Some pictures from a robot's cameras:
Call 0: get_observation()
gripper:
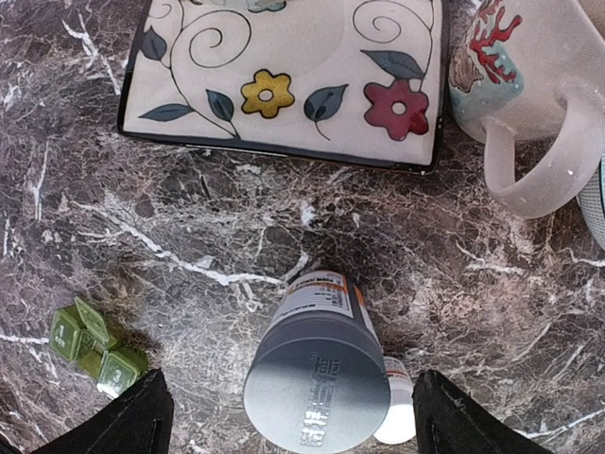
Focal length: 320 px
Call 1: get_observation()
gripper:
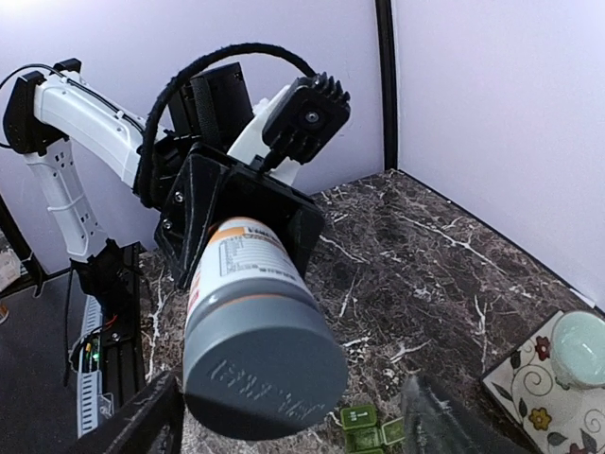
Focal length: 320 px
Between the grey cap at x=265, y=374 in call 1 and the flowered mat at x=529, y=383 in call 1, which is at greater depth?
the flowered mat

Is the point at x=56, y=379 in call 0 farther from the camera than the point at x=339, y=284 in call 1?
no

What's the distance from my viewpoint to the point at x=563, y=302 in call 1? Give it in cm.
approximately 41.1 cm

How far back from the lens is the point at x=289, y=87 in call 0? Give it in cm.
approximately 18.7 cm

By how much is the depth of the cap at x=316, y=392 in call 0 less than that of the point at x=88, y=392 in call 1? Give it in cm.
30.0 cm

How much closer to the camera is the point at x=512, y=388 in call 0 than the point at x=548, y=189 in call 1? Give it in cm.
26.5 cm

